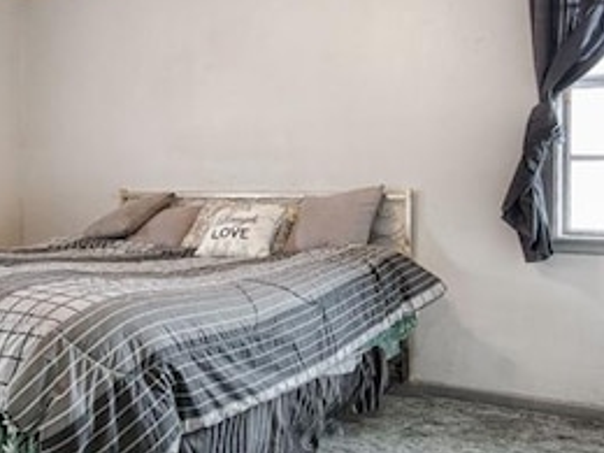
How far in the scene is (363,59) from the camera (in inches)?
156

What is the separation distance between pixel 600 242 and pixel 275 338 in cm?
169

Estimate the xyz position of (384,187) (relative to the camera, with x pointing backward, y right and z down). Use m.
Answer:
(-3.90, 0.41, -0.20)

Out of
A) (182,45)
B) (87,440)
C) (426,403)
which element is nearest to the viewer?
(87,440)

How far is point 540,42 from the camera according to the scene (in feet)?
11.2

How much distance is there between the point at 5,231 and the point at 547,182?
11.8 feet

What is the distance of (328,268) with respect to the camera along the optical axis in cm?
310

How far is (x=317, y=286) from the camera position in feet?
9.31

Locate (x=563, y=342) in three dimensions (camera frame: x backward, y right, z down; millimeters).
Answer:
(-3525, 1154, 515)

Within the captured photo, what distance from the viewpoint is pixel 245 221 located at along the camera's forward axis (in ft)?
12.4

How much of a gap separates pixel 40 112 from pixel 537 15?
336 centimetres

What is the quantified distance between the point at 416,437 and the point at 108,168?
2.75 metres

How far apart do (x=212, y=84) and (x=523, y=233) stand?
2.01 meters

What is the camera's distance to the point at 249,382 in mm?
2287

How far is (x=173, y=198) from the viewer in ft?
14.4

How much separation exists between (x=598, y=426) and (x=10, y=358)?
251 centimetres

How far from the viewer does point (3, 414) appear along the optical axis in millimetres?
1908

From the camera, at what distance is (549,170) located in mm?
3516

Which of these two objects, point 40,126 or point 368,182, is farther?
point 40,126

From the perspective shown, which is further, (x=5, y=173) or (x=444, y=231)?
(x=5, y=173)

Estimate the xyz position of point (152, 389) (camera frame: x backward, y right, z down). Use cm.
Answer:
(-197, -40, 42)

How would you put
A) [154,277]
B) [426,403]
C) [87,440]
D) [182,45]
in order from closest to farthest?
[87,440] → [154,277] → [426,403] → [182,45]
